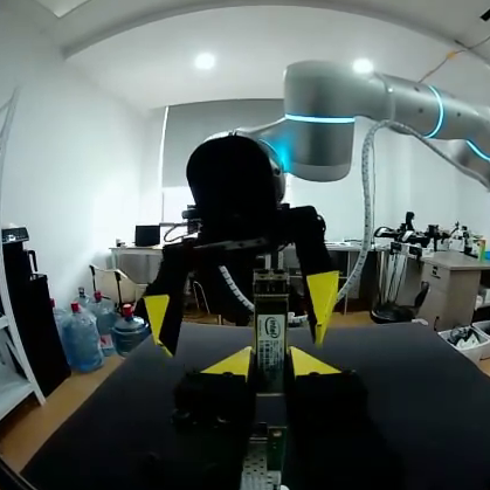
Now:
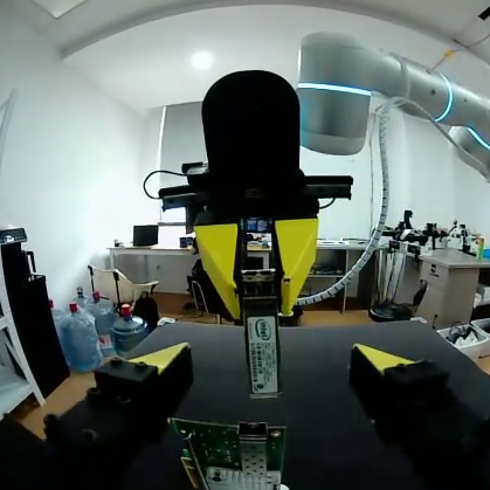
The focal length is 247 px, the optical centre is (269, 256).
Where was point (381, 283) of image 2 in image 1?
[383, 284]
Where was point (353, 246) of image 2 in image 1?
[355, 247]
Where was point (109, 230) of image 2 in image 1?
[111, 230]
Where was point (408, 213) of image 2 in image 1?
[410, 215]
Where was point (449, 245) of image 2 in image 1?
[451, 246]
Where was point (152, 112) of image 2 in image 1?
[155, 113]
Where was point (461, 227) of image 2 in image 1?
[463, 229]
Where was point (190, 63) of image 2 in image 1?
[192, 64]
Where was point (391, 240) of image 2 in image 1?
[392, 241]
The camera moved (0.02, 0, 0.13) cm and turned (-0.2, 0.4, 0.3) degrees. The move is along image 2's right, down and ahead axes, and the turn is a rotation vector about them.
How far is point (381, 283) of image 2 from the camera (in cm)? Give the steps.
Same point in image 1: (383, 284)
Lens distortion: too large to triangulate
Depth by eye ≈ 240.1 cm
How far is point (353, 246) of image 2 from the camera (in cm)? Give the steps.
Same point in image 1: (355, 247)
Lens distortion: small
Without the rotation = (355, 247) rotated by (0.2, -0.4, -0.3) degrees = (353, 246)
Parallax in x = 353 - 353 = 0 px, too small to triangulate
Depth by eye ≈ 236.3 cm
